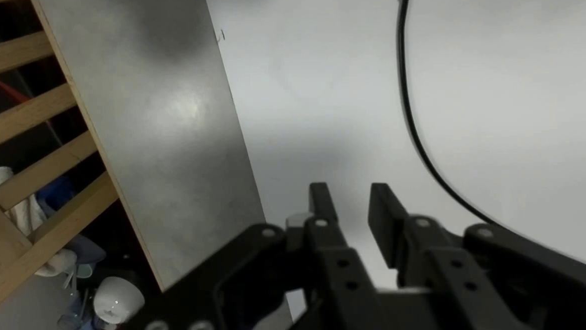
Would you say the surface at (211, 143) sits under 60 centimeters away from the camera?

yep

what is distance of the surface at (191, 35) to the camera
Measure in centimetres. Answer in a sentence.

The depth is 27.4 centimeters.

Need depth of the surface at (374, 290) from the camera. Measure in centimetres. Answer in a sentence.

It's about 8.8 centimeters away.

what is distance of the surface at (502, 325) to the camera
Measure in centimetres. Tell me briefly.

About 7.5 centimeters.

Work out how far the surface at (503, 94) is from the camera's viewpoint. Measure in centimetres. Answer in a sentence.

I'd say 24.4 centimeters.

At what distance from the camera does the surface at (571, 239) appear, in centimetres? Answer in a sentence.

The depth is 28.5 centimeters.

